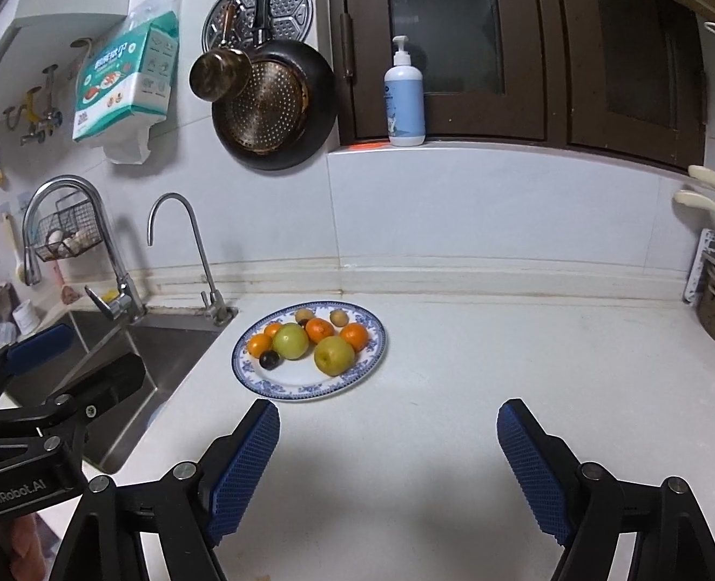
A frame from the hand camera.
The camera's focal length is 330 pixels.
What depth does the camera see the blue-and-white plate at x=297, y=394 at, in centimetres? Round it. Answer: About 37cm.
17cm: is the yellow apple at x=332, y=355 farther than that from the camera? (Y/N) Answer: Y.
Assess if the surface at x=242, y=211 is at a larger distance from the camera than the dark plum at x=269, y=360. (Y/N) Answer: Y.
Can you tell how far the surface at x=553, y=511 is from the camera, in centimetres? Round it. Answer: It's roughly 6cm from the lens.
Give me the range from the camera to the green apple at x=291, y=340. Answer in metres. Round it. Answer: Somewhere near 0.43m.
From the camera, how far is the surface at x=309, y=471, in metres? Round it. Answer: 0.29m from the camera.
